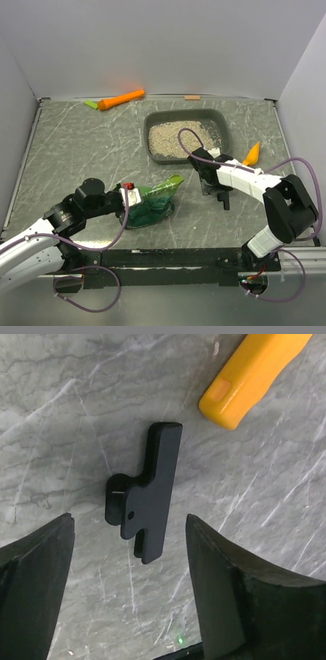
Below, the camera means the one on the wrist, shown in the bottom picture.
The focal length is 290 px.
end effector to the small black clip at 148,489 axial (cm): 2.7
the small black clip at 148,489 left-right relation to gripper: right
